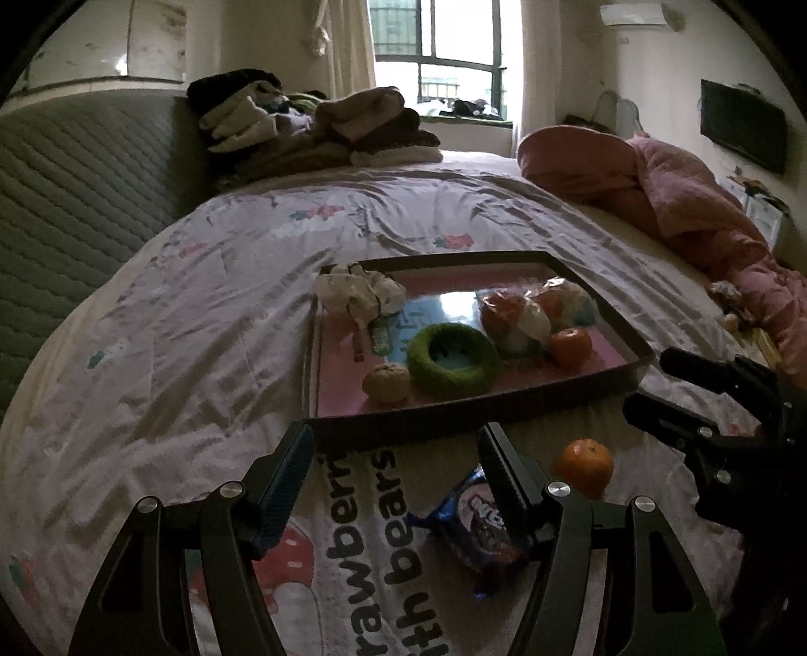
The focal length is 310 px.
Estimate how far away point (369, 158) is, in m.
1.054
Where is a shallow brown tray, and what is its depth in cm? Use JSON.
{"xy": [626, 333], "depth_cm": 25.6}
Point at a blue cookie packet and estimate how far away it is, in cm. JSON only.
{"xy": [477, 530], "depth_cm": 13.8}
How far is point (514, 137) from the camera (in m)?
2.364
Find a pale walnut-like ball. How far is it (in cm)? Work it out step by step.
Position in the image: (387, 384)
Endpoints: (362, 384), (410, 384)
Span in the image = 410 - 362 = 48 px
Real span: about 3.5 cm
Distance from the camera = focal length * real span / span in the image = 310 * 3.5 / 48 = 22.6 cm
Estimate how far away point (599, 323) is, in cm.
28.8
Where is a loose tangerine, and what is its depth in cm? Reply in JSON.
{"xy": [585, 467], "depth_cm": 15.4}
